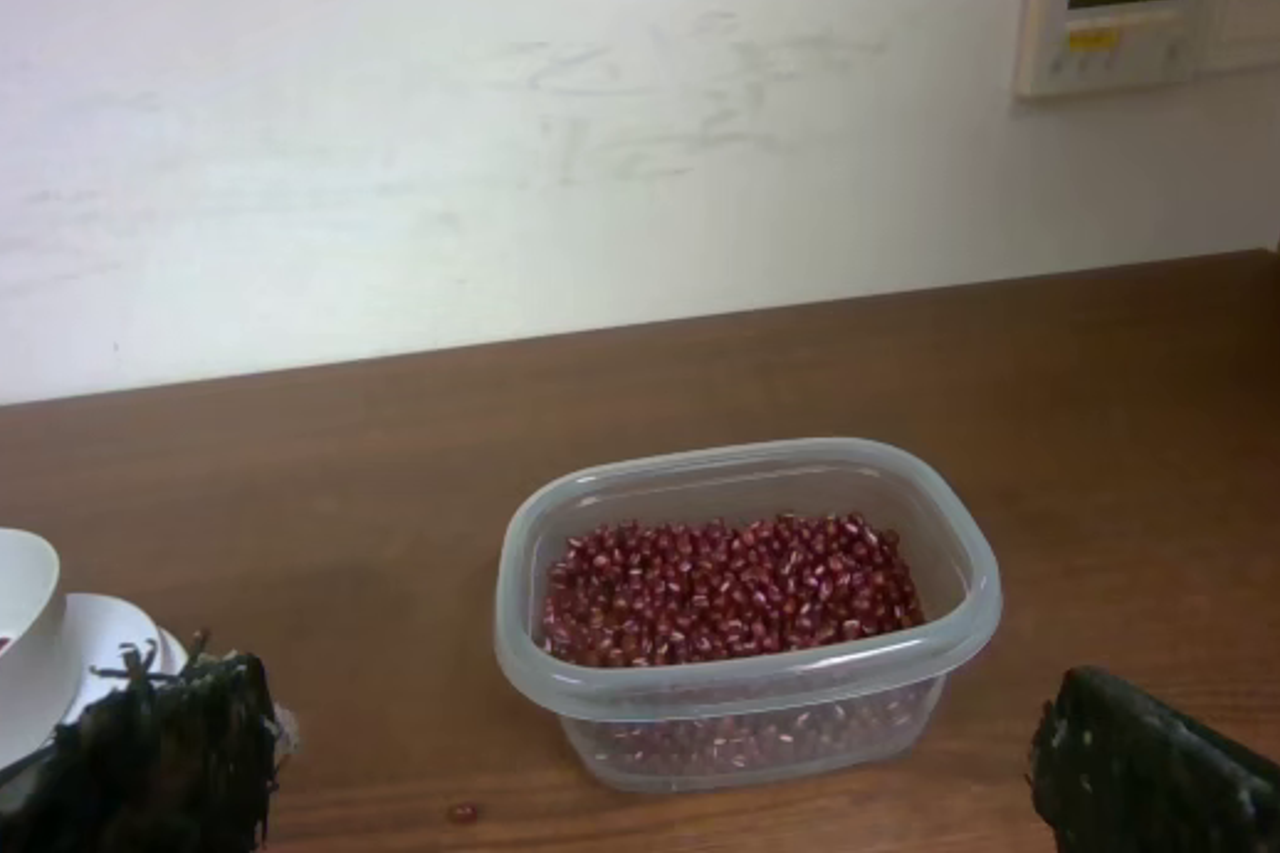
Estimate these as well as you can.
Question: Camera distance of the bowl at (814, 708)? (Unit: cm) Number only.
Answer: 24.3

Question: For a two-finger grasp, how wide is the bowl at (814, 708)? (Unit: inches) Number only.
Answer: 6.1

